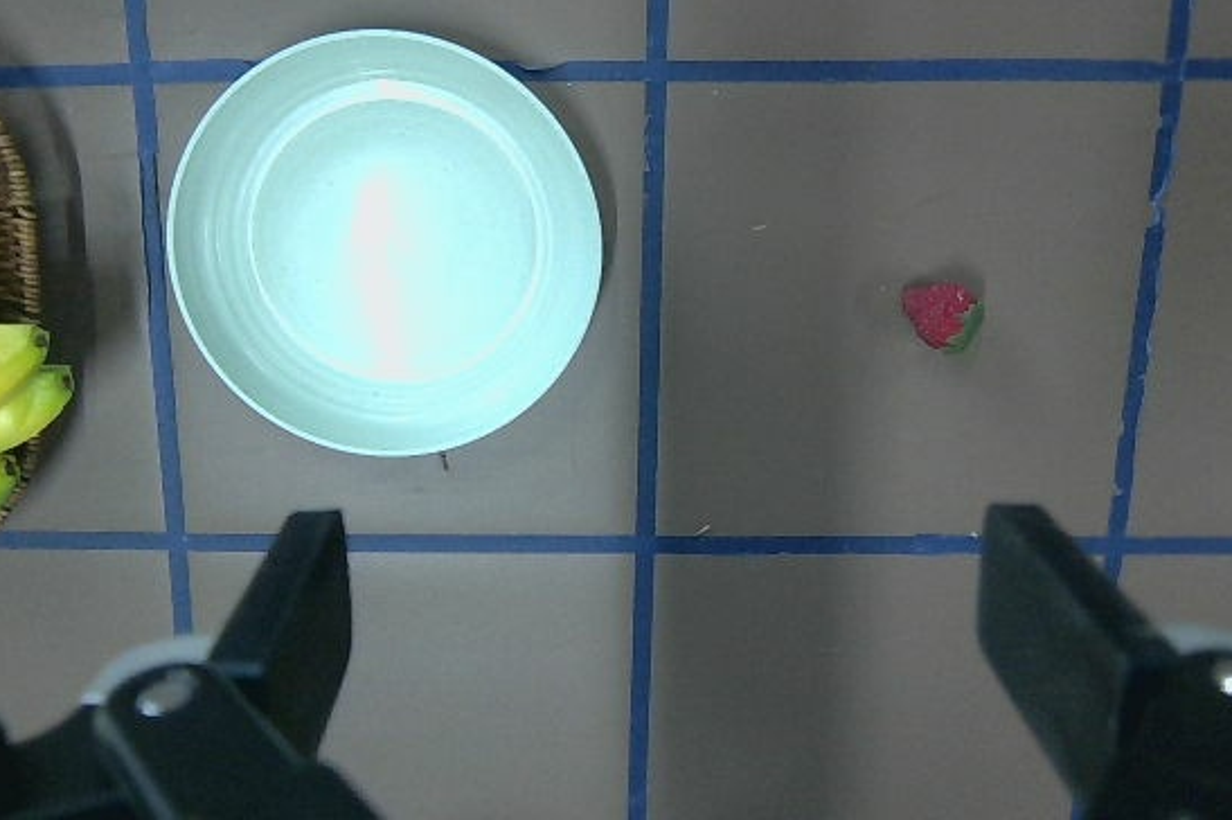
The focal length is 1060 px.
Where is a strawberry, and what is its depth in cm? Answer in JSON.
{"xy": [944, 312], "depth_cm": 48.2}
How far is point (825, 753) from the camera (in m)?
0.560
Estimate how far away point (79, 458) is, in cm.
52.7
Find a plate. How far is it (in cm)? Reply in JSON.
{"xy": [384, 233], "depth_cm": 49.6}
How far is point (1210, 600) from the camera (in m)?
0.541
